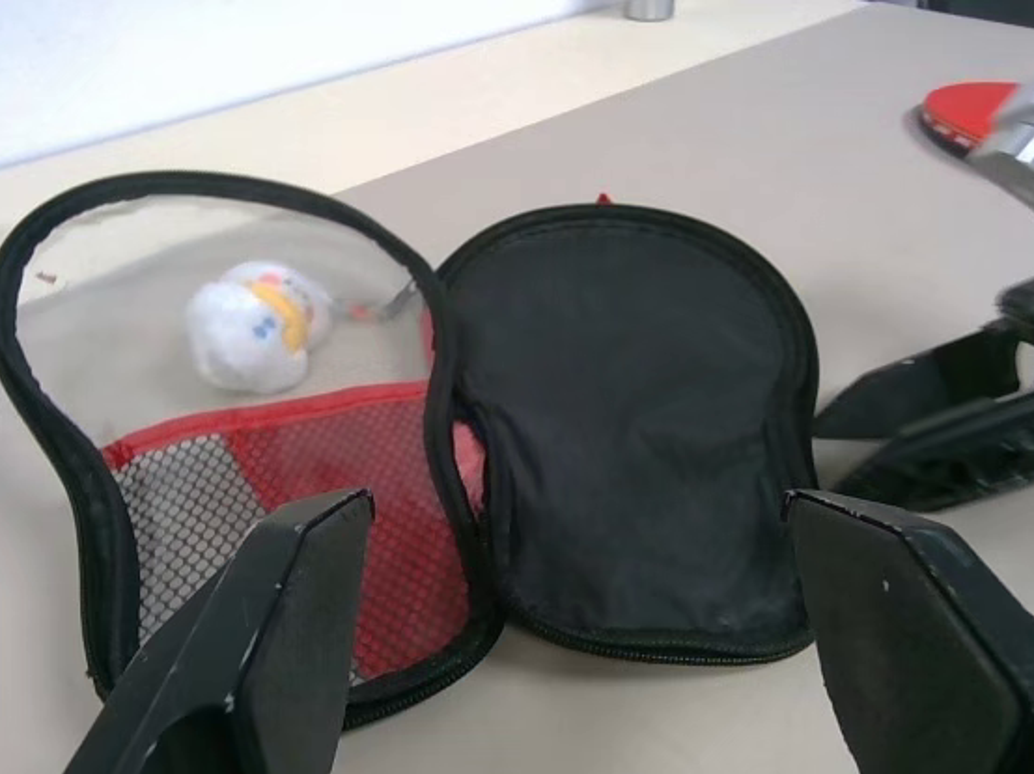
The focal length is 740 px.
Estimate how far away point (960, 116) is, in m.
0.493
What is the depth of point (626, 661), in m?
0.227
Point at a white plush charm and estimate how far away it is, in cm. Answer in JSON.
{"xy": [256, 321], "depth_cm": 29.8}
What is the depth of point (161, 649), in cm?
6.4
